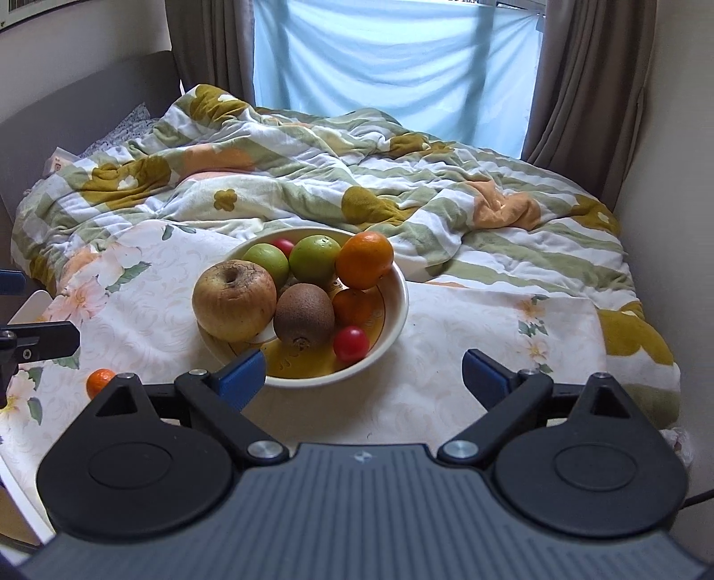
Prompt: If you cut the picture in two and binned the half with the apple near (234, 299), which half, left or right, did you bin?
Response: left

Prompt: To reach the large orange near (365, 256) starting at the apple, which would be the wrong way to move in the image, left or right?
Response: left

